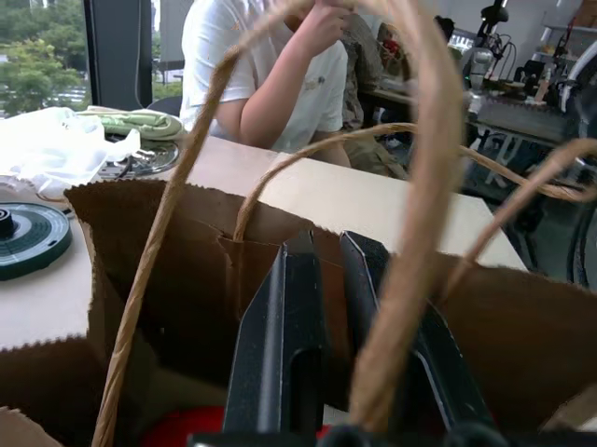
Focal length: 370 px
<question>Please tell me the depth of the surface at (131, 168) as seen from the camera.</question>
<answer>Roughly 0.52 m</answer>
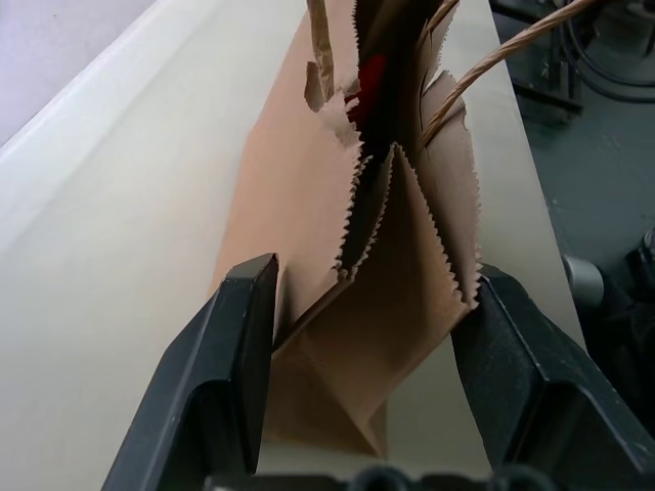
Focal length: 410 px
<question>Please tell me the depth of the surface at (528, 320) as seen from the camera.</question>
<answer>Roughly 0.07 m</answer>
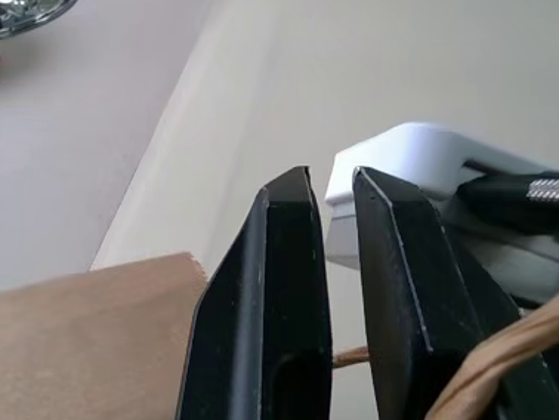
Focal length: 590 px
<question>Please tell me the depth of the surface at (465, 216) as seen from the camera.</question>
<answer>Roughly 0.13 m</answer>
